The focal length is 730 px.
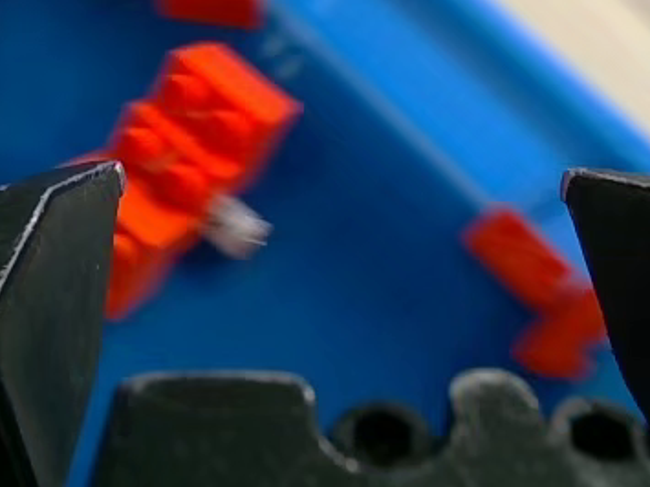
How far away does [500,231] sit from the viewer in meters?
0.204

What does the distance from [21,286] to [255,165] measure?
128 mm

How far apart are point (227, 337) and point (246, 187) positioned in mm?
42

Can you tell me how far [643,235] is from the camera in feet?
0.273

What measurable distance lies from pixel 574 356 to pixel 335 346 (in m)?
0.062

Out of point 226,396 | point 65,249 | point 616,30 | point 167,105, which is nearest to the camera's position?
point 226,396

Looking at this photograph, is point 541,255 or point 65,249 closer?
point 65,249

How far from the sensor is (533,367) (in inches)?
7.88

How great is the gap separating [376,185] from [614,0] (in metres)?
0.106

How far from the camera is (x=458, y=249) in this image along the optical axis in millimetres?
210

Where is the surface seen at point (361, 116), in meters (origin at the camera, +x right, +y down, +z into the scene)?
(0.011, -0.038, 0.212)

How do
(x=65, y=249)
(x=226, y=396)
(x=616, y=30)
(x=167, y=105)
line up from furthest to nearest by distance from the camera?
(x=616, y=30) > (x=167, y=105) > (x=65, y=249) > (x=226, y=396)

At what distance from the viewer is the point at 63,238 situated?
0.076 metres

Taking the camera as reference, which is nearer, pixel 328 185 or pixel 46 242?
pixel 46 242

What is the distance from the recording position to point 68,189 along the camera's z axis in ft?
0.261

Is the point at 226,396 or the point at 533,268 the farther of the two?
the point at 533,268

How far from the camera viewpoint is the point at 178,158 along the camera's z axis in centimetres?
17.7

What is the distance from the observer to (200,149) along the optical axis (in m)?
0.179

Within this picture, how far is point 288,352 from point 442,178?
0.067m

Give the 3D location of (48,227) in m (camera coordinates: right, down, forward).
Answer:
(-0.028, -0.002, 0.072)

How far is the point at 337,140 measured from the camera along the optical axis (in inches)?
8.28

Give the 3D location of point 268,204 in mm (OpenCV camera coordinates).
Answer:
(-16, -11, 206)
